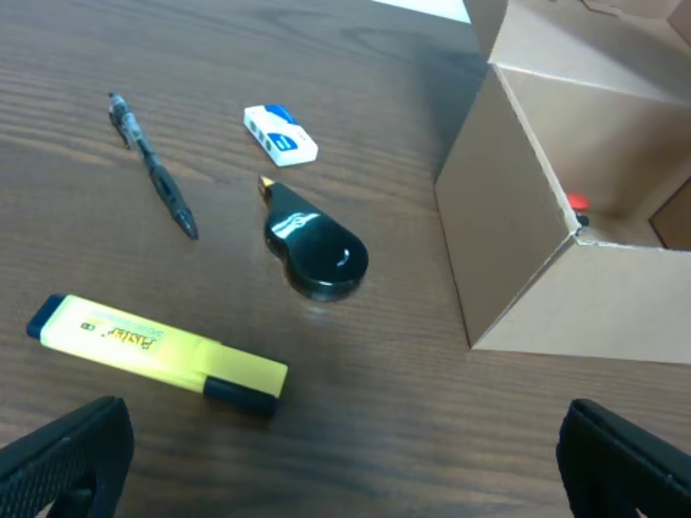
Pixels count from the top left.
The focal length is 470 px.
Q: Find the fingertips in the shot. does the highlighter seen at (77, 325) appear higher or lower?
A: Higher
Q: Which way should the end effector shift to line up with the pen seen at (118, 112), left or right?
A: left
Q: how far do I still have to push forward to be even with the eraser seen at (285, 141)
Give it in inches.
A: 9.7
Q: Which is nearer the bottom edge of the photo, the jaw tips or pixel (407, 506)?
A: Pixel (407, 506)
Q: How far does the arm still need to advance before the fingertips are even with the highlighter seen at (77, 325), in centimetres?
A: 10.1
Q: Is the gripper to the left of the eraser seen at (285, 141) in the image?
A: No
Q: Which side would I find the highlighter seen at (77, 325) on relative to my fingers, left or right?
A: left
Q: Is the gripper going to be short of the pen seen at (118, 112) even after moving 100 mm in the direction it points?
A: Yes
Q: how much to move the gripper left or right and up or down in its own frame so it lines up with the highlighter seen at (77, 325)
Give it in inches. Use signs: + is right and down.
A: (-4.6, 1.8)
